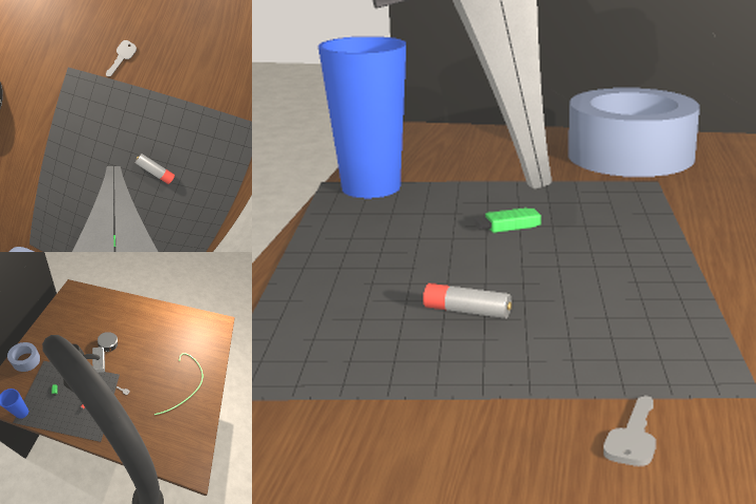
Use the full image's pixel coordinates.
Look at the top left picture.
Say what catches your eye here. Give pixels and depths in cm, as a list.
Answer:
- key [123,54]: 23.1 cm
- battery [154,168]: 22.5 cm

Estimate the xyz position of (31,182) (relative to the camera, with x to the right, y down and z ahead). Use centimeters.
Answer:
(-14.5, 9.2, 26.8)

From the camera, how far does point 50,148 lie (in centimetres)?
25.6

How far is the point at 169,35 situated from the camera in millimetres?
225

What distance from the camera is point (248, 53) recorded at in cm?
21.2

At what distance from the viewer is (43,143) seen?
0.849 ft

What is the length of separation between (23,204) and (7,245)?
0.135 meters

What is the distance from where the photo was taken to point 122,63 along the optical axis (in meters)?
0.236

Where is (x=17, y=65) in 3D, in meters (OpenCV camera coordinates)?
(-0.170, -0.090, 0.256)

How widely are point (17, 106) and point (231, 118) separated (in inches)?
11.93

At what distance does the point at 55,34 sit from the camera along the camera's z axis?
9.61 inches

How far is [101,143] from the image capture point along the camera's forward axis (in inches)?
9.66

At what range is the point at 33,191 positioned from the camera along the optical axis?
10.57 inches
